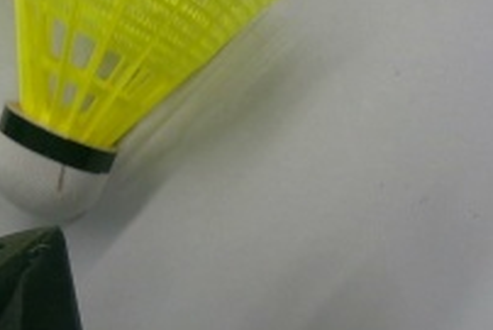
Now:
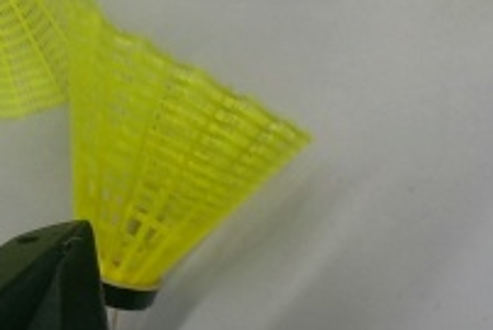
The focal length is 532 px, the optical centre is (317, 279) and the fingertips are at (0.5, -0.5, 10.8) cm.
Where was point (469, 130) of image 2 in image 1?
[463, 13]
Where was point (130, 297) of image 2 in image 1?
[82, 154]
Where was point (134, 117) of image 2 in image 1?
out of view
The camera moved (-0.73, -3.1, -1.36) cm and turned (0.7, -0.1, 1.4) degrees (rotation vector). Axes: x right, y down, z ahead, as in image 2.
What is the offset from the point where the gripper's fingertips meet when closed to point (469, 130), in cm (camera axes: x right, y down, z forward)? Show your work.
Same point in image 1: (463, 13)
Lens distortion: small
With the camera's turn undone = (463, 13) rotated by (-0.7, 0.1, -1.4) degrees = (457, 17)
Disparity in y = 17 − 130 = -113 px
Pixels from centre = 17 − 279 = -262 px
Depth = (focal length × move down − pixels from centre × move ahead) ÷ disparity = (532 × (-3.1) − (-262) × (-1.36)) ÷ (-113) = (-1649.2 − 356.32) ÷ (-113) = -2005.52 ÷ (-113) = 17.7 cm
Right of the camera = (x − centre x) × depth ÷ focal length = (469 − 317) × 17.7 ÷ 532 = 5.1 cm
Down from the camera = (y − centre y) × depth ÷ focal length = (130 − 279) × 17.7 ÷ 532 = -5.0 cm
From the fingertips = (right, down, depth) − fingertips = (5.1, -5.0, 17.7) − (0.5, -0.5, 10.8) = (4.6, -4.5, 6.9) cm
Would the fingertips close on that exact spot? no
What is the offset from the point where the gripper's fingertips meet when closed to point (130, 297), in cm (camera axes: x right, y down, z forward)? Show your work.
Same point in image 1: (82, 154)
Lens distortion: small
With the camera's turn undone = (82, 154) rotated by (-0.7, 0.1, -1.4) degrees = (81, 167)
Disparity in y = 167 − 297 = -130 px
Pixels from centre = 167 − 279 = -112 px
Depth = (focal length × move down − pixels from centre × move ahead) ÷ disparity = (532 × (-3.1) − (-112) × (-1.36)) ÷ (-130) = (-1649.2 − 152.32) ÷ (-130) = -1801.52 ÷ (-130) = 13.9 cm
Right of the camera = (x − centre x) × depth ÷ focal length = (130 − 317) × 13.9 ÷ 532 = -4.9 cm
Down from the camera = (y − centre y) × depth ÷ focal length = (297 − 279) × 13.9 ÷ 532 = 0.5 cm
From the fingertips = (right, down, depth) − fingertips = (-4.9, 0.5, 13.9) − (0.5, -0.5, 10.8) = (-5.4, 1.0, 3.1) cm
Would the fingertips close on that exact spot? no
